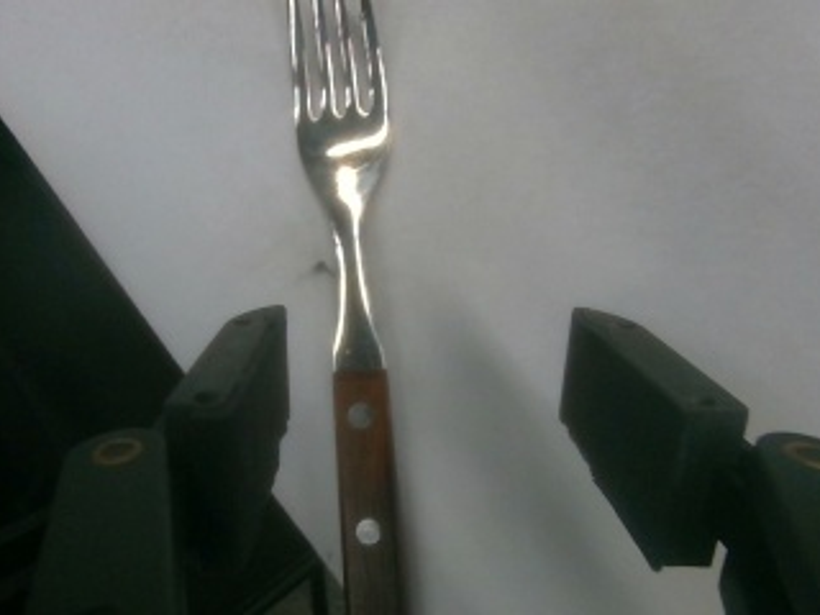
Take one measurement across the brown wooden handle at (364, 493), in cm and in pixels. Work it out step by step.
True span ≈ 1.3 cm
Opposite edges: (338, 495), (392, 491)
Apparent span = √((392 − 338)² + (495 − 491)²) = 54 px
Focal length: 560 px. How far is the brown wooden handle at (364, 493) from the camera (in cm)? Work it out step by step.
Distance from the camera = focal length × true span ÷ apparent span = 560 × 1.3 ÷ 54 = 13.5 cm
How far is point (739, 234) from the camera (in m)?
0.14
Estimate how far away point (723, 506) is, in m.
0.07
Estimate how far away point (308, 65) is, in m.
0.15
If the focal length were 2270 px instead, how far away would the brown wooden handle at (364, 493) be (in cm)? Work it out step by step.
Distance from the camera = focal length × true span ÷ apparent span = 2270 × 1.3 ÷ 54 = 54.6 cm
